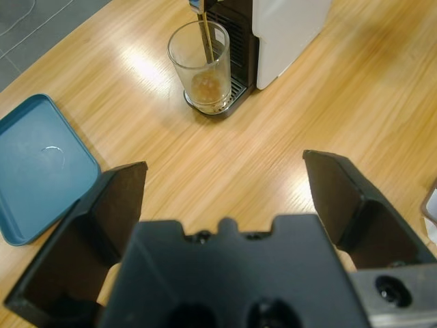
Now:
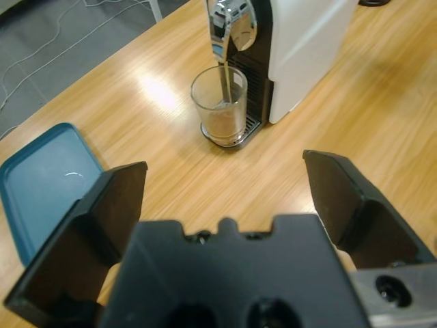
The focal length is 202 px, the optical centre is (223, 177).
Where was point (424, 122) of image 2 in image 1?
[416, 86]
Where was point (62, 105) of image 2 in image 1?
[36, 76]
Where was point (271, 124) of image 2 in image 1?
[259, 90]
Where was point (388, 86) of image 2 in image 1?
[380, 48]
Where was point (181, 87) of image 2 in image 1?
[162, 51]
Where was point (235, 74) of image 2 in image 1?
[216, 29]
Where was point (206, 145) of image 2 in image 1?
[191, 114]
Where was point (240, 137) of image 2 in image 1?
[225, 104]
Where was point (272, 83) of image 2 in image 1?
[257, 39]
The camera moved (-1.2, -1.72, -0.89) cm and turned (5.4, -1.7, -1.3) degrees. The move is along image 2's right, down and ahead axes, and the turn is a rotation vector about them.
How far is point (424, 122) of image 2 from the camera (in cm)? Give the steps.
In image 1: (416, 86)
Lens distortion: too large to triangulate
Estimated depth ≈ 32.1 cm
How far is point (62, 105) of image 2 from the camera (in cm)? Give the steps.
In image 1: (36, 76)
Lens distortion: too large to triangulate
Estimated depth ≈ 42.5 cm
